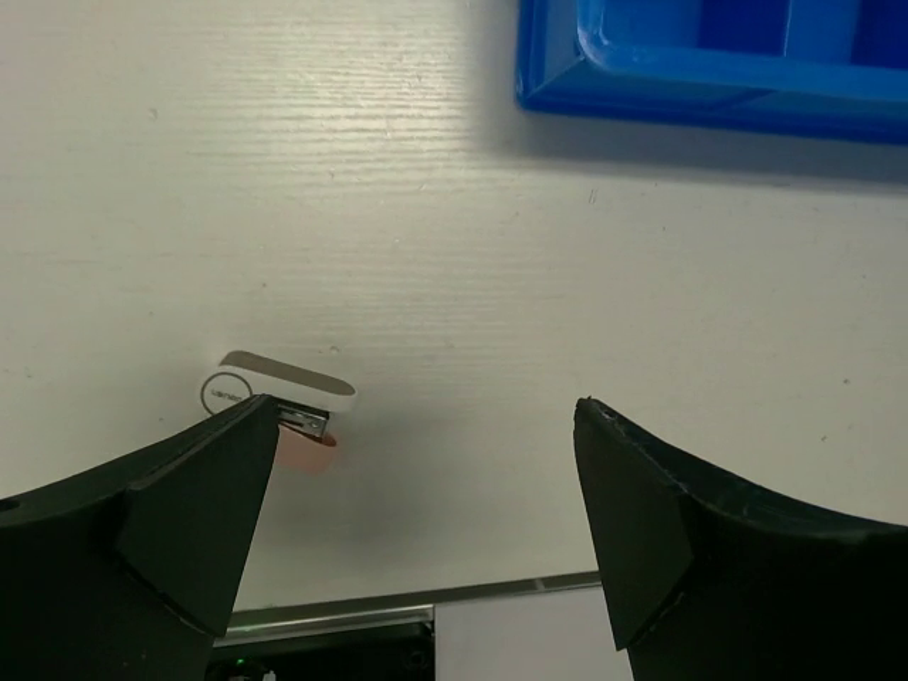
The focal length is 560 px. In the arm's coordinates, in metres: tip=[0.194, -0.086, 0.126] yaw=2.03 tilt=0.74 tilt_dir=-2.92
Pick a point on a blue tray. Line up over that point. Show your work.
Blue tray: at (796, 67)
Going straight down, the gripper lands at: (382, 339)
Offset right in the image ≈ 0.131 m
Offset up in the image ≈ 0.101 m
Image right, in the arm's axes = (cos(yaw), sin(yaw)) = (cos(2.03), sin(2.03)) = (-0.443, 0.896)
Image up, in the arm's axes = (-sin(yaw), cos(yaw)) = (-0.896, -0.443)
Move = offset right * image right + offset up * image up = 0.131 * (-0.443, 0.896) + 0.101 * (-0.896, -0.443) = (-0.149, 0.073) m
Goal = tip + move = (0.194, -0.086) + (-0.149, 0.073) = (0.045, -0.013) m
Length of the move = sqrt((-0.149)^2 + 0.073^2) = 0.166 m
Lined up to begin with (within 0.02 m)? 0.166 >= 0.02, so no
